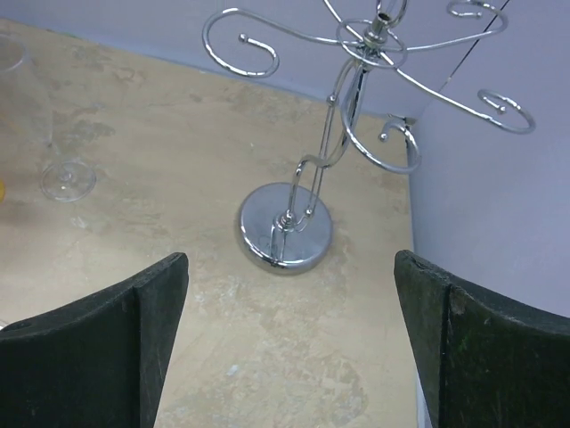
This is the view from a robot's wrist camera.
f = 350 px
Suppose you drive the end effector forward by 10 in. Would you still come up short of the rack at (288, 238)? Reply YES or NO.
NO.
